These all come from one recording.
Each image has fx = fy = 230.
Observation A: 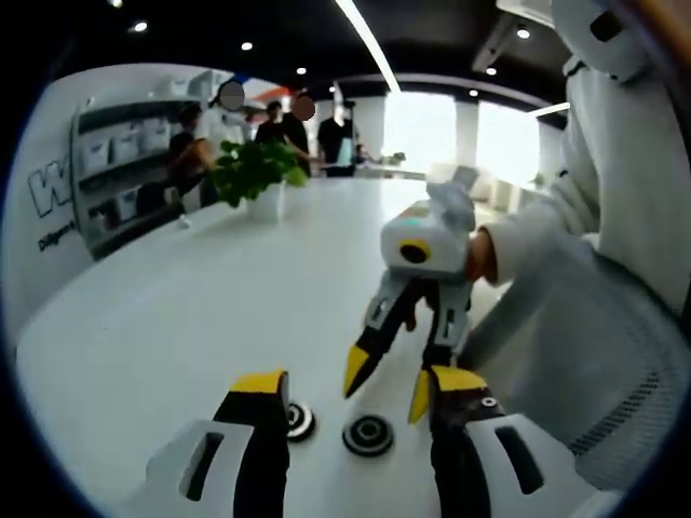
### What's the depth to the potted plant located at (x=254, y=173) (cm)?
64.3cm

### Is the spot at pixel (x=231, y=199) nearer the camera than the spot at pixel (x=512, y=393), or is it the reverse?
The spot at pixel (x=512, y=393)

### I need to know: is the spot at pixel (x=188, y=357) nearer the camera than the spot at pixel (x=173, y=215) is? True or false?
True

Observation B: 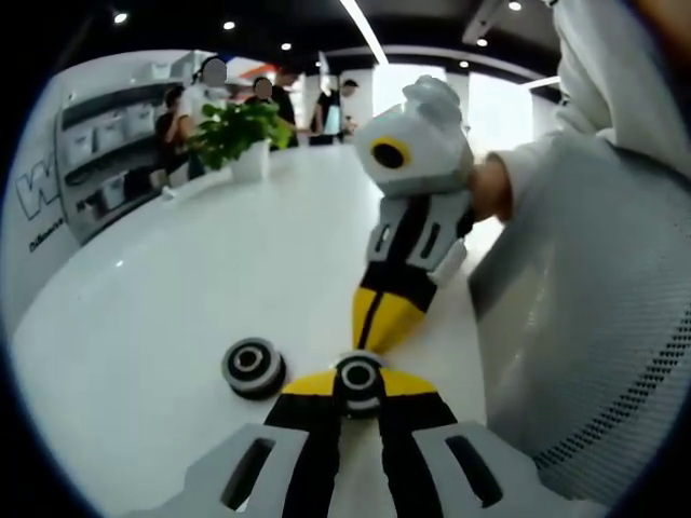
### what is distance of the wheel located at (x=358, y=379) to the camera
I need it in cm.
12.1cm

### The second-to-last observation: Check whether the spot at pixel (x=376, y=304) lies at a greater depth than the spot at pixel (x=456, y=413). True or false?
True

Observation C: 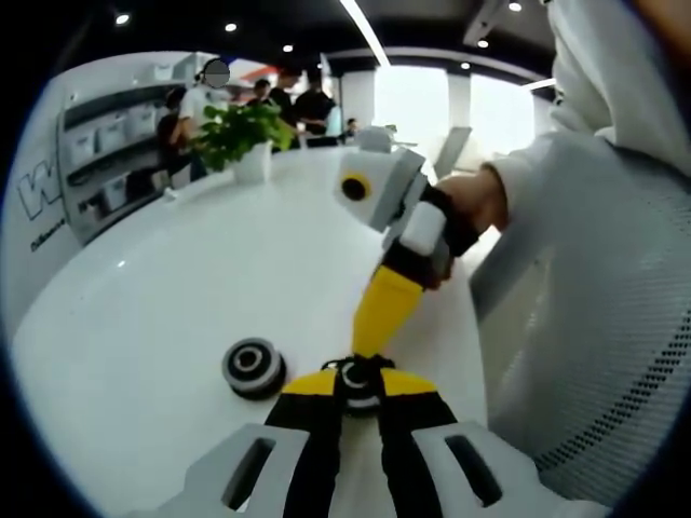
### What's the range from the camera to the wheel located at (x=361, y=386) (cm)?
11.3cm

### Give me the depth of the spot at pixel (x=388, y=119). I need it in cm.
430.5cm

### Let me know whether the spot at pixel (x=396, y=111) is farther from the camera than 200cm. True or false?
True

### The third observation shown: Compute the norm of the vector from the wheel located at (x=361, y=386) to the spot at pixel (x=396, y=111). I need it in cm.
541.1cm

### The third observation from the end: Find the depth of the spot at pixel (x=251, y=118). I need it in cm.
269.3cm

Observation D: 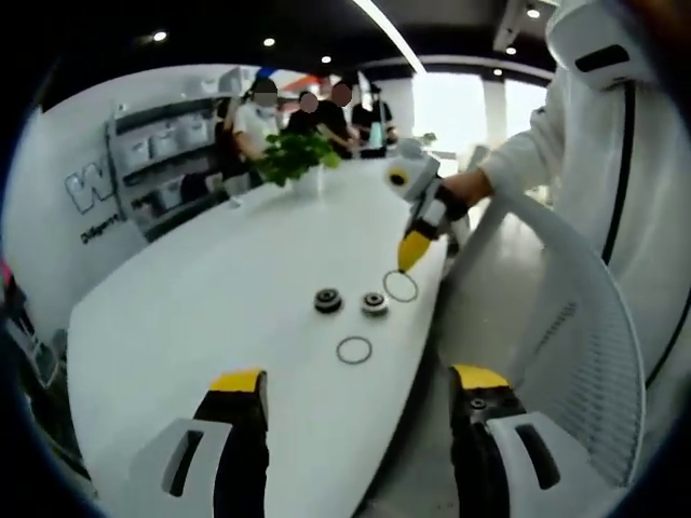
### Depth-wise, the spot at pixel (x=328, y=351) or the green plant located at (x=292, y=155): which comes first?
The spot at pixel (x=328, y=351)

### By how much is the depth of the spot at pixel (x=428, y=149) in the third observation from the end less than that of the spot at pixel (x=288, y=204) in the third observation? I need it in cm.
31.9cm

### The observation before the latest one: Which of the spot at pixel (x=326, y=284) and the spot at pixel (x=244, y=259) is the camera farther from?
The spot at pixel (x=244, y=259)

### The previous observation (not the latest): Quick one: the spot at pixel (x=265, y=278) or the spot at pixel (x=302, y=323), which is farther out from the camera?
The spot at pixel (x=265, y=278)

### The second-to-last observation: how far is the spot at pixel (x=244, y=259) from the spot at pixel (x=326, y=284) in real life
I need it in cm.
12.3cm

